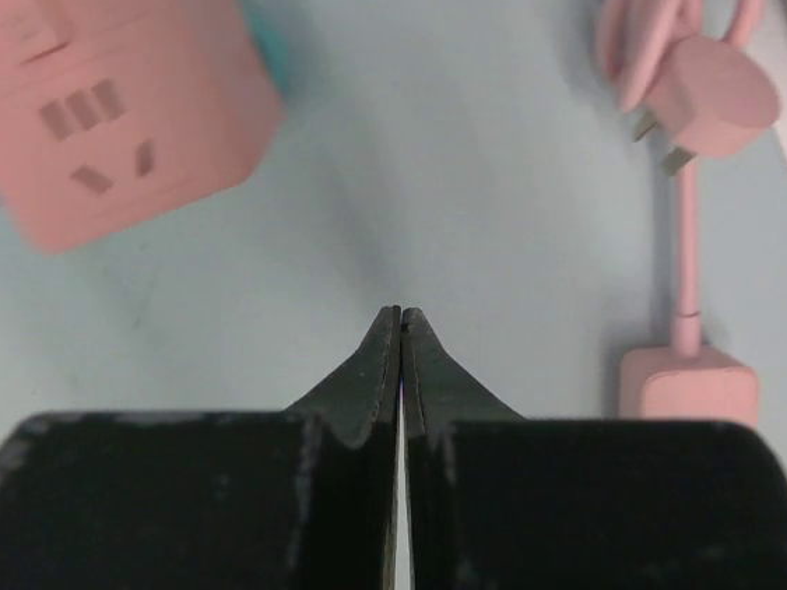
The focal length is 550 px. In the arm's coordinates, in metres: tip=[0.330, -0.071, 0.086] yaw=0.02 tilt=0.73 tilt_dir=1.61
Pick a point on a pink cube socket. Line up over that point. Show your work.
Pink cube socket: pixel (115, 97)
Going straight down, the gripper lands at: (406, 272)
Gap right in the picture ≈ -0.062 m
Gap up in the picture ≈ 0.056 m
Picture right, in the arm's axes = (cos(yaw), sin(yaw)) = (cos(0.02), sin(0.02)) = (1.000, 0.020)
Picture up, in the arm's axes = (-sin(yaw), cos(yaw)) = (-0.020, 1.000)
Move = gap right × picture right + gap up × picture up = -0.062 × (1.000, 0.020) + 0.056 × (-0.020, 1.000) = (-0.063, 0.055) m
New position = tip + move = (0.330, -0.071) + (-0.063, 0.055) = (0.267, -0.016) m
Distance to move = √((-0.063)² + 0.055²) = 0.084 m
Lined up to begin with (within 0.02 m)? 0.084 ≥ 0.02, so no
